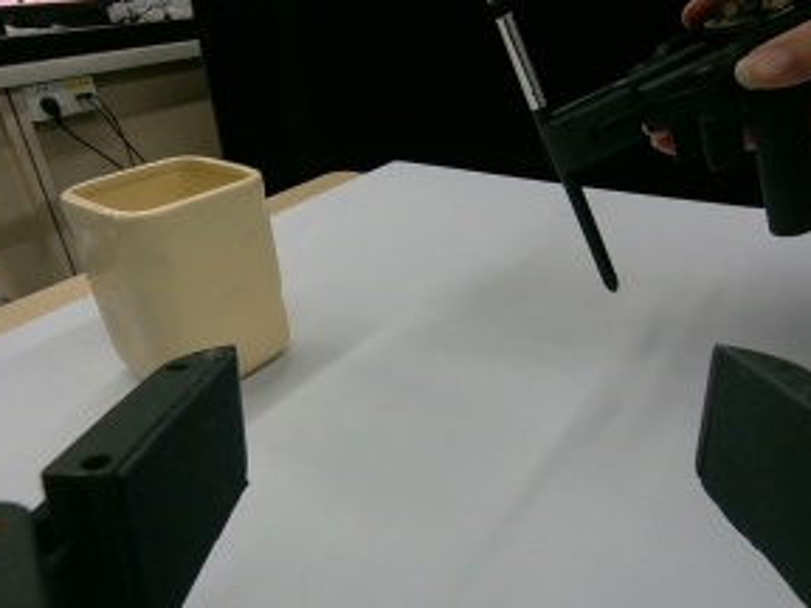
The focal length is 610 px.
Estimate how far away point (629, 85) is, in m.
0.275
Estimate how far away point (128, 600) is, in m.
0.068
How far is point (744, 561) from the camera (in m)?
0.232
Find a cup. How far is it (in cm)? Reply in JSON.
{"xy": [170, 223], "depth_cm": 28.2}
